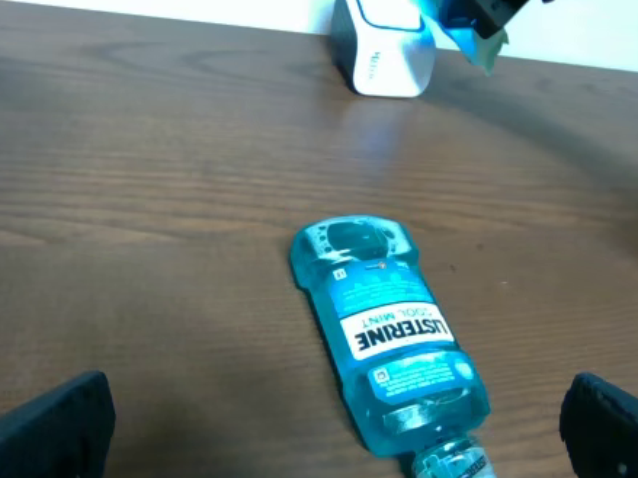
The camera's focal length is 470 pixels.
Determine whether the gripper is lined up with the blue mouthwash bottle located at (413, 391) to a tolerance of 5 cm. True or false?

False.

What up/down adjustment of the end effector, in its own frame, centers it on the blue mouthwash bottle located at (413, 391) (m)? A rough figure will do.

down by 0.08

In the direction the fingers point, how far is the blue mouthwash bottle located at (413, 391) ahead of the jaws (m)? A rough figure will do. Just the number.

0.09

